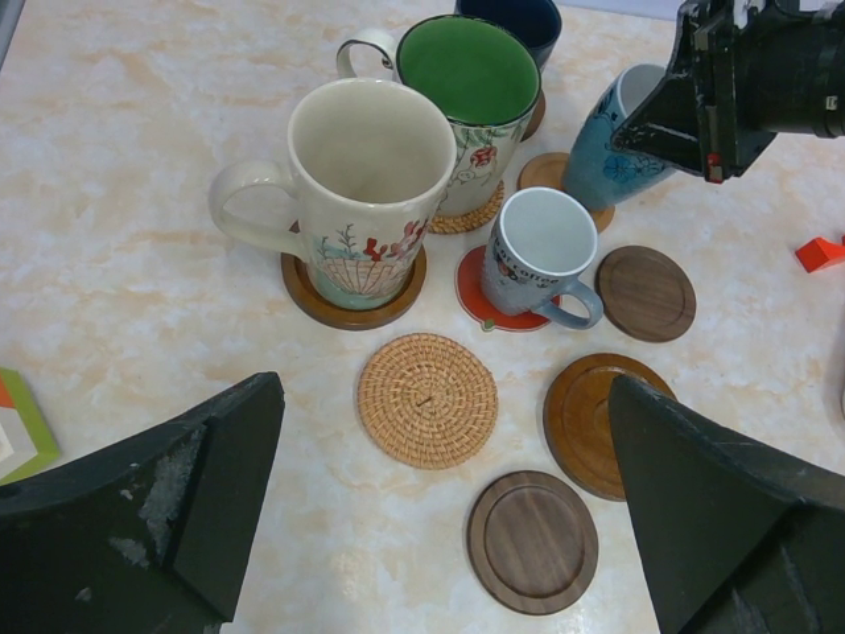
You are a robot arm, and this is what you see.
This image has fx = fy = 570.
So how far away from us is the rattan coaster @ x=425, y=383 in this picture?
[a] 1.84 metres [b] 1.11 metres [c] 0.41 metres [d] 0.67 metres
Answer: [c]
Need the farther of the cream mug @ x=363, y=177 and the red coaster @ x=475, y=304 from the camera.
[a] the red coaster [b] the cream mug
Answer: [a]
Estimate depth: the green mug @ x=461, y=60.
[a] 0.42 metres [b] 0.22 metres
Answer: [a]
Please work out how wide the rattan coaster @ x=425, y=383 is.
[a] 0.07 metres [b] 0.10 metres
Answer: [b]
